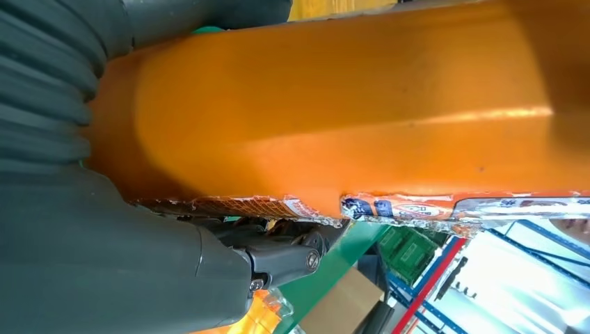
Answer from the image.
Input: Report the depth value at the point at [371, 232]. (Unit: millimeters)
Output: I'd say 699 millimeters.
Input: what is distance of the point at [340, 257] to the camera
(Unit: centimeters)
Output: Approximately 63.8 centimeters.
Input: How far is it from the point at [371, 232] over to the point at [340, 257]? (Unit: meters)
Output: ~0.110 meters
